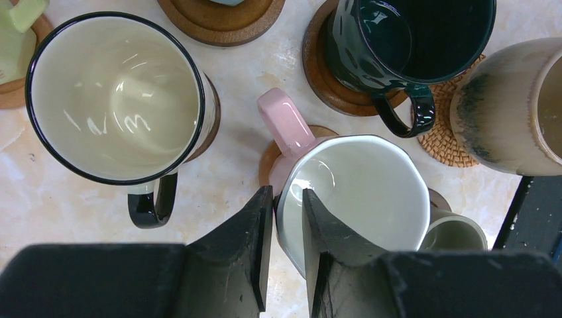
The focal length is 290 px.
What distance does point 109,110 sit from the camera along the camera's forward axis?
8.84 inches

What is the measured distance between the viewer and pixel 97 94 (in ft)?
0.66

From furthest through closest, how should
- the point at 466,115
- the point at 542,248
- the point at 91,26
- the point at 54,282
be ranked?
the point at 542,248 → the point at 466,115 → the point at 91,26 → the point at 54,282

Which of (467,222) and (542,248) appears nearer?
(467,222)

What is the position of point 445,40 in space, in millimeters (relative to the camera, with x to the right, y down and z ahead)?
(115, -86, 205)

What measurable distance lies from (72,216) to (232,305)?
0.807ft

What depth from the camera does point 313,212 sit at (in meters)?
0.11

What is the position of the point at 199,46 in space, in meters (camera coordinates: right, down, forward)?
(-0.072, -0.094, 0.238)

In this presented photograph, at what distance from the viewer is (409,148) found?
0.27m

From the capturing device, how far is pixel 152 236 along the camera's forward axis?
0.25 meters

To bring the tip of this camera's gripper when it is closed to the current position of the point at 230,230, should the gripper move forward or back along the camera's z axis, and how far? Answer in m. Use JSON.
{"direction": "back", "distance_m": 0.060}

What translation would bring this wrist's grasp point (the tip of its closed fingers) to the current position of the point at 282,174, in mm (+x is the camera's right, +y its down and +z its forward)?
(-2, -11, 1)

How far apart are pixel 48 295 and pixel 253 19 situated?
0.788 ft

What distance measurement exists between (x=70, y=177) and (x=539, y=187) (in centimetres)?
44.8

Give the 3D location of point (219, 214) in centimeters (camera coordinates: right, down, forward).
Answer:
(-6.0, 5.0, 25.6)

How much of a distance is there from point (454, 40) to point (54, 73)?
246mm

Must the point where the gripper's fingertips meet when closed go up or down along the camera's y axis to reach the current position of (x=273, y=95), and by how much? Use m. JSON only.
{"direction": "up", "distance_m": 0.053}

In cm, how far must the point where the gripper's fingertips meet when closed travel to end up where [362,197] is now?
6.0

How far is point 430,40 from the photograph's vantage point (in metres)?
0.22

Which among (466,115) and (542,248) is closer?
(466,115)

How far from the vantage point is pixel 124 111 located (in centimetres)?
23.6

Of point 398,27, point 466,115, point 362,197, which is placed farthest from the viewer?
point 398,27

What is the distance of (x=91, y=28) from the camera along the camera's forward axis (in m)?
0.15

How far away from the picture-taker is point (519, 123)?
186 mm

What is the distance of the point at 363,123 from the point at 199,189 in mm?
160

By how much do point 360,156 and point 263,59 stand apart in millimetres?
131

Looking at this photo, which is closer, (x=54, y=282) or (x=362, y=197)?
(x=54, y=282)
